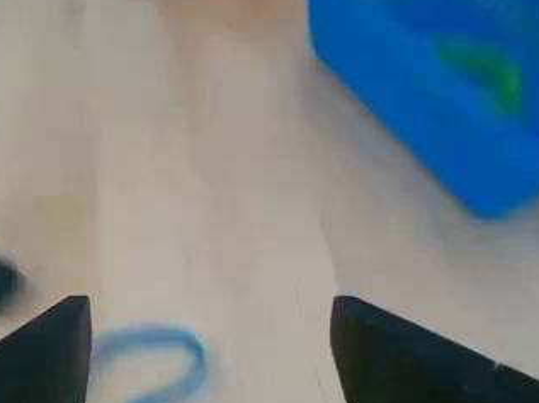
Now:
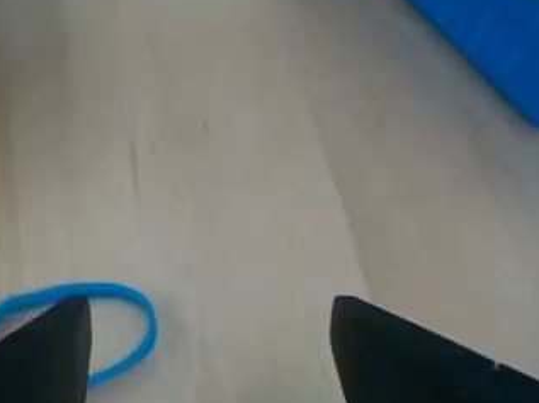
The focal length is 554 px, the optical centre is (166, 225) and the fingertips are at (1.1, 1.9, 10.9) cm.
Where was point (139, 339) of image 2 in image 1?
[189, 370]
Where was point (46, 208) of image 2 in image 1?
[121, 272]
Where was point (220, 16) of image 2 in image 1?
[245, 131]
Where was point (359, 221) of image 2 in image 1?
[349, 284]
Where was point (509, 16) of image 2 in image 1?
[451, 141]
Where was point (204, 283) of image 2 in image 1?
[237, 330]
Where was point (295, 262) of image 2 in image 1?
[303, 314]
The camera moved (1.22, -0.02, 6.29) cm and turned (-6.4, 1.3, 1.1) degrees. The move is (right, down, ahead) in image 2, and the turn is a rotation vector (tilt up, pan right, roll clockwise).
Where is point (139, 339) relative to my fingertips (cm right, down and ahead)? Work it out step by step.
In image 1: (189, 370)
Lens distortion: small
Without the rotation = (189, 370) rotated by (6.4, -1.3, -1.1) degrees = (178, 305)
Parallax in x = 178 - 139 = 39 px
Pixels from centre = 178 - 166 = 12 px
Depth = (focal length · move right - pixels from centre · move ahead) / parallax = (554 · 1.22 - 12 · 6.29) / 39 = (675.88 - 75.48) / 39 = 600.4 / 39 = 15.4 cm
Right of the camera = (x - centre x) · depth / focal length = (139 - 166) · 15.4 / 554 = -0.8 cm
Down from the camera = (y - centre y) · depth / focal length = (339 - 225) · 15.4 / 554 = 3.2 cm
Offset = (right, down, depth) - fingertips = (-0.8, 3.2, 15.4) - (1.1, 1.9, 10.9) = (-1.9, 1.3, 4.5) cm
Would the fingertips close on that exact spot? no
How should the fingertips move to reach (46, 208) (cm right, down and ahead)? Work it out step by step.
In image 1: (121, 272)
Lens distortion: small
Without the rotation = (121, 272) rotated by (6.4, -1.3, -1.1) degrees = (109, 211)
Parallax in x = 109 - 46 = 63 px
Pixels from centre = 109 - 166 = -57 px
Depth = (focal length · move right - pixels from centre · move ahead) / parallax = (554 · 1.22 - (-57) · 6.29) / 63 = (675.88 - (-358.53)) / 63 = 1034.41 / 63 = 16.4 cm
Right of the camera = (x - centre x) · depth / focal length = (46 - 166) · 16.4 / 554 = -3.6 cm
Down from the camera = (y - centre y) · depth / focal length = (208 - 225) · 16.4 / 554 = -0.5 cm
Offset = (right, down, depth) - fingertips = (-3.6, -0.5, 16.4) - (1.1, 1.9, 10.9) = (-4.7, -2.4, 5.5) cm
Would the fingertips close on that exact spot? no
